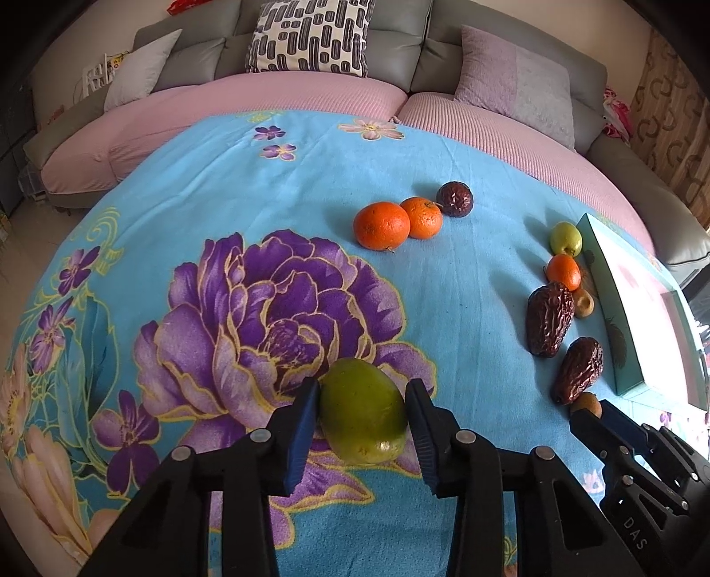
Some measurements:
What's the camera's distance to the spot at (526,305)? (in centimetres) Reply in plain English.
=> Looking through the camera, the spot at (526,305) is about 18.0 cm away.
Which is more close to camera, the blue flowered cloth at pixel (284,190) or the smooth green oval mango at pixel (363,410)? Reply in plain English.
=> Between the blue flowered cloth at pixel (284,190) and the smooth green oval mango at pixel (363,410), the lens is nearest to the smooth green oval mango.
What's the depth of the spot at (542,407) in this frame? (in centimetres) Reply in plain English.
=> From the viewpoint of this photo, the spot at (542,407) is 13.8 cm away.
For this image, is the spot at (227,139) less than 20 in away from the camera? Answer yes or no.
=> yes
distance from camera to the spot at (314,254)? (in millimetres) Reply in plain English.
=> The depth of the spot at (314,254) is 176 mm.
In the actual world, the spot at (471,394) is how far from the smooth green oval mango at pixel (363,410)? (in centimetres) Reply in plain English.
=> The Euclidean distance from the spot at (471,394) to the smooth green oval mango at pixel (363,410) measures 7.3 cm.
